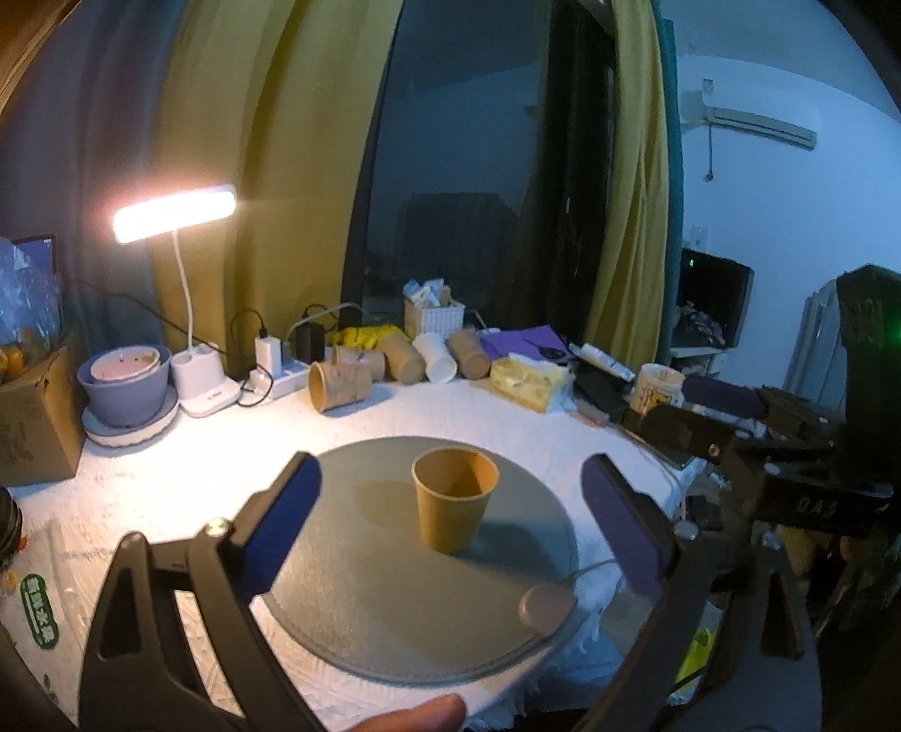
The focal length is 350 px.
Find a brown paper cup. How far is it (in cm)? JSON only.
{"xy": [455, 481], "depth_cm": 30.6}
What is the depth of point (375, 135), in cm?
58.0
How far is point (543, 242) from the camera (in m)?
1.203
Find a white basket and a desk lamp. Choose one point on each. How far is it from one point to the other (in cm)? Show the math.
White basket: at (442, 321), depth ≈ 66.9 cm
Desk lamp: at (204, 389), depth ≈ 44.0 cm
Difference across the image ≈ 38.8 cm
Depth difference = 66.9 - 44.0 = 22.9 cm
Distance = √(difference across the image² + depth difference²) = √(38.8² + 22.9²) = 45.1 cm
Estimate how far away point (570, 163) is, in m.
1.030
